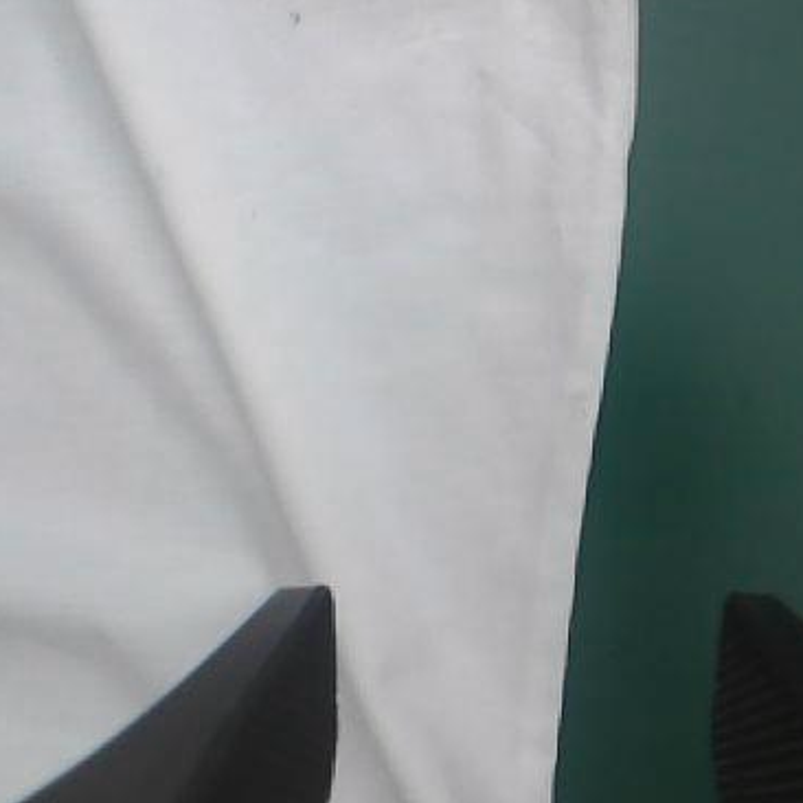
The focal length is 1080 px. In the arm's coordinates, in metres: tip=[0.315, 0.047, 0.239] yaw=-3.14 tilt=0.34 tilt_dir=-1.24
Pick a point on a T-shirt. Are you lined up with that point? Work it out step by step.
T-shirt: at (253, 281)
Spot straight below the gripper: (582, 487)
Offset right in the image ≈ -0.081 m
Offset up in the image ≈ 0.049 m
Image right, in the arm's axes = (cos(yaw), sin(yaw)) = (cos(-3.14), sin(-3.14)) = (-1.000, -0.002)
Image up, in the arm's axes = (-sin(yaw), cos(yaw)) = (0.002, -1.000)
Move = offset right · image right + offset up · image up = -0.081 · (-1.000, -0.002) + 0.049 · (0.002, -1.000) = (0.081, -0.049) m
Goal = tip + move = (0.315, 0.047) + (0.081, -0.049) = (0.396, -0.002) m
Distance to move = √(0.081² + (-0.049)²) = 0.095 m
Lined up (within 0.02 m)? 0.095 ≥ 0.02, so no
